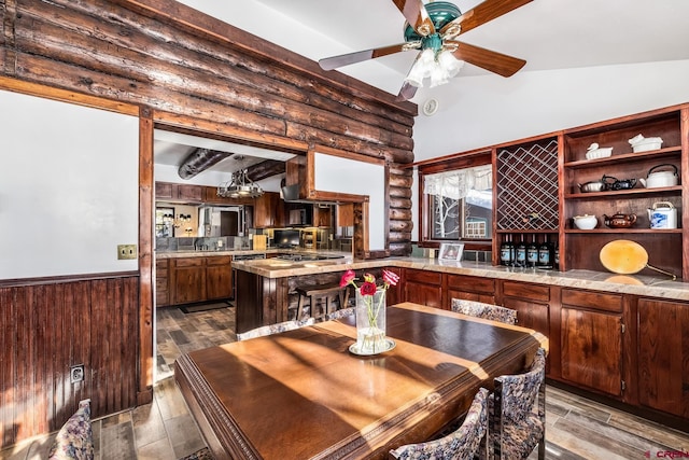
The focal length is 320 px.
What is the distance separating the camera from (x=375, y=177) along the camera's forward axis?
4.51 meters

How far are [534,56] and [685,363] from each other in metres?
2.89

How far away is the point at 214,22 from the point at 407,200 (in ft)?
10.9

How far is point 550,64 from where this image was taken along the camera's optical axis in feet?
10.8

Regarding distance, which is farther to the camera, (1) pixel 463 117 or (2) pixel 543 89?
(1) pixel 463 117

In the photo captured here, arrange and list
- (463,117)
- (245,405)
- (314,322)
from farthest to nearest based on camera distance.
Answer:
(463,117)
(314,322)
(245,405)

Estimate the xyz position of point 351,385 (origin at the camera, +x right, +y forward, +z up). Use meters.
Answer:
(0.03, 1.21, -0.59)

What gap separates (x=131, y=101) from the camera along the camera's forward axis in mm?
2512

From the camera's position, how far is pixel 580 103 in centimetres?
326

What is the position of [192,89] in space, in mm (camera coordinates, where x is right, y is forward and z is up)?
(-1355, 2816, 1245)

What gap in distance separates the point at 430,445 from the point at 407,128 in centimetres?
465

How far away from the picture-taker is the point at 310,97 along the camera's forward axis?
12.1 ft

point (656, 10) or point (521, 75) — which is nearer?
point (656, 10)

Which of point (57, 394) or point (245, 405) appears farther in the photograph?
point (57, 394)

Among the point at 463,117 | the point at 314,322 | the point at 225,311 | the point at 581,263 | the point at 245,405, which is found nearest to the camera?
the point at 245,405

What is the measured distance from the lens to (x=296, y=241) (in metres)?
7.75

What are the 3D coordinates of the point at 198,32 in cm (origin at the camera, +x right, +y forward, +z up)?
(-128, 277, 172)

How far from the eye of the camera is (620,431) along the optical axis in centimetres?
221

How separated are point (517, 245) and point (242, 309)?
333 cm

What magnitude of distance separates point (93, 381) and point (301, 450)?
7.72ft

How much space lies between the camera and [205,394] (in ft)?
3.84

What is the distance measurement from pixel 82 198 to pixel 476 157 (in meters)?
4.12

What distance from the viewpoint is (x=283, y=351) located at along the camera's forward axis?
155cm
